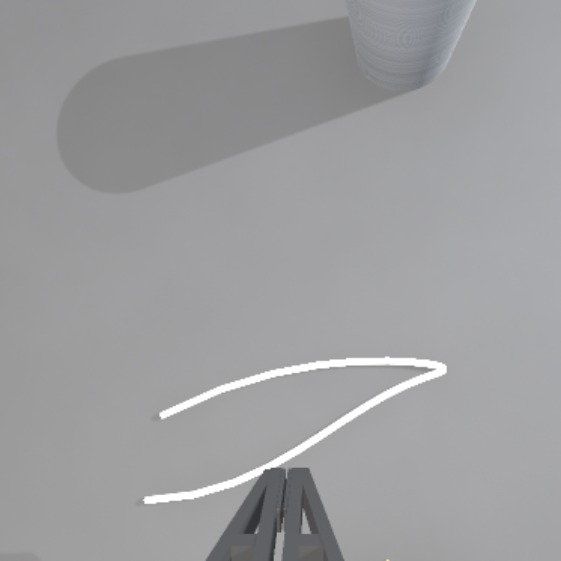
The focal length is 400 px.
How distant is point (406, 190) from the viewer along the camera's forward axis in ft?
0.66

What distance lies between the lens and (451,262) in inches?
7.45

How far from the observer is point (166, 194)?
229 millimetres

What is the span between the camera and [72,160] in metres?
0.25

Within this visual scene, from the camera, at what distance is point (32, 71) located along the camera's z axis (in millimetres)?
266

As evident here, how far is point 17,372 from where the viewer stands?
8.76 inches

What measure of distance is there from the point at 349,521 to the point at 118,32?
0.29 m

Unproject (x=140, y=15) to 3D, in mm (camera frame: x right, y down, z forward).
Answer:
(-78, -149, 259)

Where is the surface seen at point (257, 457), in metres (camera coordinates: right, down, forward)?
(-0.010, 0.086, 0.186)

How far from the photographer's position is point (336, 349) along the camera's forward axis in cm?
19.1

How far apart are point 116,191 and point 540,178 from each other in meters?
0.22

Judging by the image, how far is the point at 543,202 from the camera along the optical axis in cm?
18.7

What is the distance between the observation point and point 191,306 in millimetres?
211

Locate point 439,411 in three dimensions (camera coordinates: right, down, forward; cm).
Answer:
(7.4, 6.1, 17.4)
